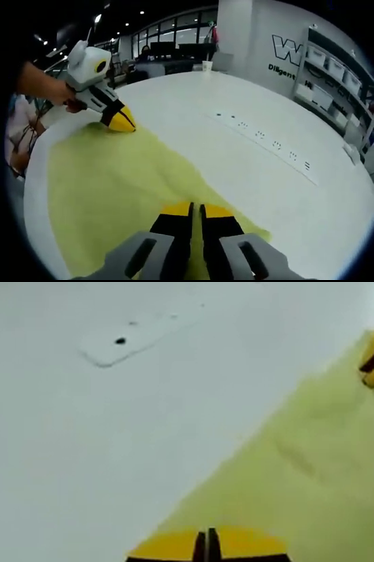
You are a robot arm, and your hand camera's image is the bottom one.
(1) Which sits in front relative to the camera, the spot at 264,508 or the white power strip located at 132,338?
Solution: spot at 264,508
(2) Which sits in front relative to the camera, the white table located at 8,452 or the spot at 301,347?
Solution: white table located at 8,452
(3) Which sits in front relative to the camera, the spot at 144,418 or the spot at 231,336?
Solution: spot at 144,418
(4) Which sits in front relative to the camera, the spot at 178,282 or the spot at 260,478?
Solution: spot at 260,478
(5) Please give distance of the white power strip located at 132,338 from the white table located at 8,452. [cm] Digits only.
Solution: 14.6
